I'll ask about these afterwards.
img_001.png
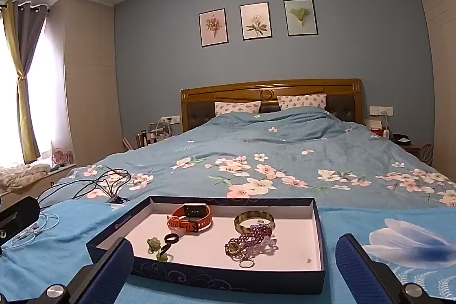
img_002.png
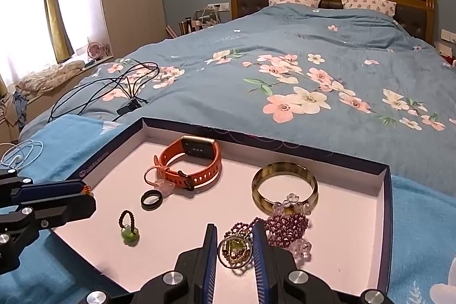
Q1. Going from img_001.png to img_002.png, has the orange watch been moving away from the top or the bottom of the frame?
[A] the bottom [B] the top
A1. [A]

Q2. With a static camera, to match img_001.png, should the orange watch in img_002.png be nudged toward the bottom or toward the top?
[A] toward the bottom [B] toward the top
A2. [A]

